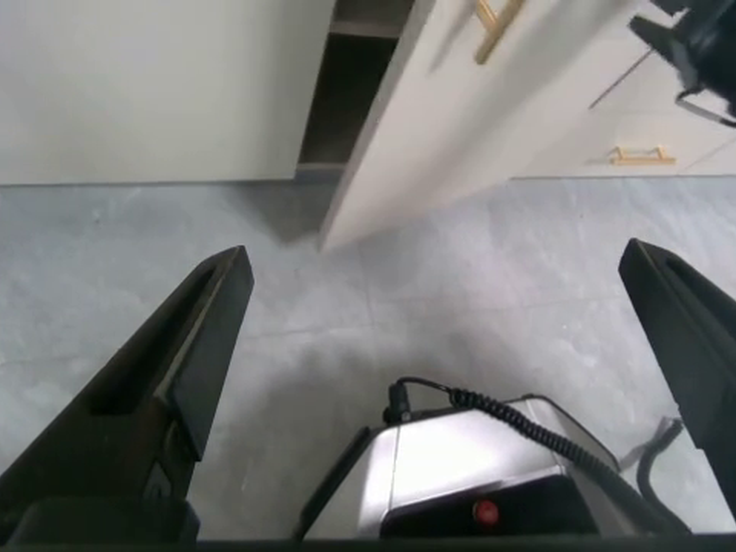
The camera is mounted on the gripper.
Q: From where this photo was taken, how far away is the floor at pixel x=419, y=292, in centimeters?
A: 88.7 cm from the camera.
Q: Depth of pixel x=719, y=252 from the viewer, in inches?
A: Its depth is about 43.7 in.
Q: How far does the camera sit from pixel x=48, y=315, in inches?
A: About 28.6 in.
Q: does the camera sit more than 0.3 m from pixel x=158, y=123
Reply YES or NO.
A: YES
